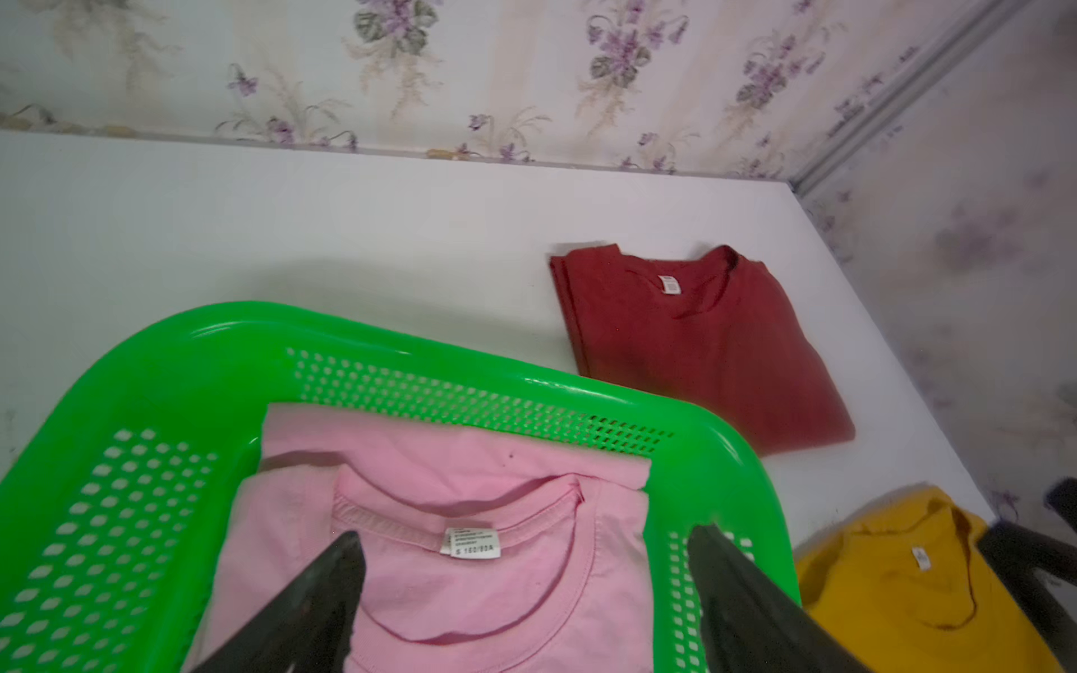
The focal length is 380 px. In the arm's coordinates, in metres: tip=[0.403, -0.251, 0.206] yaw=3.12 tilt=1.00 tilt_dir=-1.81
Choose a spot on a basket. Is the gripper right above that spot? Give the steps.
Basket: pixel (118, 489)
Spot straight below the gripper: (448, 547)
Offset right in the picture: about -0.159 m
Offset up in the picture: about 0.023 m
Picture right, in the arm's axes = (cos(yaw), sin(yaw)) = (cos(3.12), sin(3.12)) = (-1.000, 0.022)
Picture up, in the arm's axes = (-sin(yaw), cos(yaw)) = (-0.022, -1.000)
Move = offset right * picture right + offset up * picture up = -0.159 * (-1.000, 0.022) + 0.023 * (-0.022, -1.000) = (0.158, -0.026) m
New position = tip + move = (0.403, -0.251) + (0.158, -0.026) = (0.561, -0.277) m
Distance to move = sqrt(0.158^2 + (-0.026)^2) = 0.160 m
Lined up (within 0.02 m)? 0.160 >= 0.02, so no
